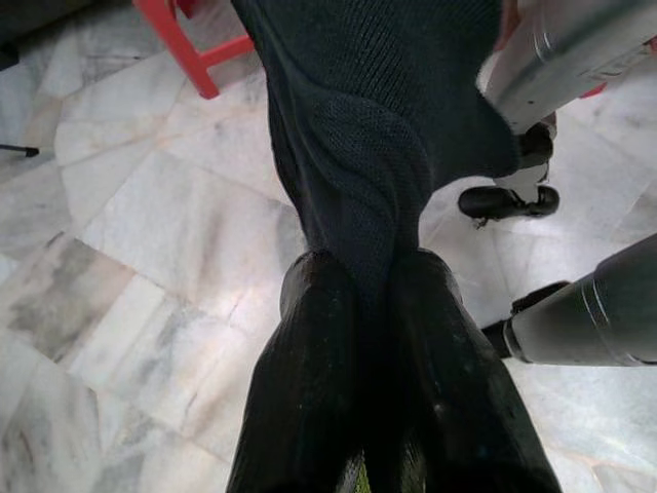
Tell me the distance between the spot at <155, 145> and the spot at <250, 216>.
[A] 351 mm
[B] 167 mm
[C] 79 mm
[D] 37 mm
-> [A] 351 mm
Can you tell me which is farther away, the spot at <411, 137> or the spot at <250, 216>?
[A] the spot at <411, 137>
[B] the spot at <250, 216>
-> [B] the spot at <250, 216>
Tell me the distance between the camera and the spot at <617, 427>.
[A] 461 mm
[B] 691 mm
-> [B] 691 mm
